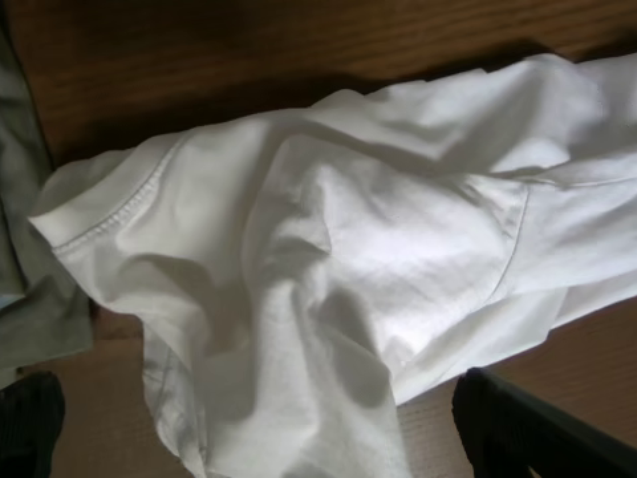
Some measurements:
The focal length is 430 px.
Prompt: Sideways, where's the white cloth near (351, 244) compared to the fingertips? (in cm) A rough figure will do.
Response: right: 4 centimeters

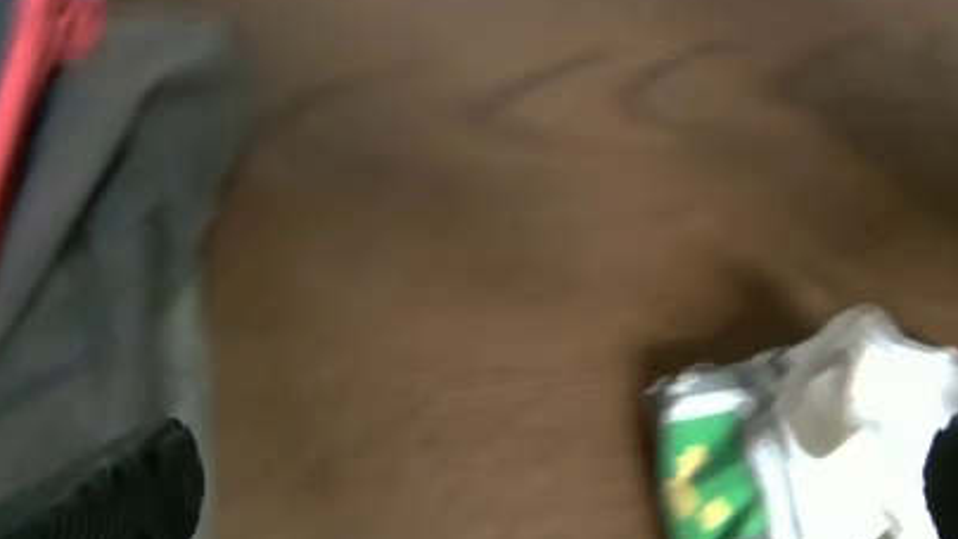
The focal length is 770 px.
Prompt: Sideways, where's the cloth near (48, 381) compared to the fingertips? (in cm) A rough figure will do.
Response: left: 17 centimeters

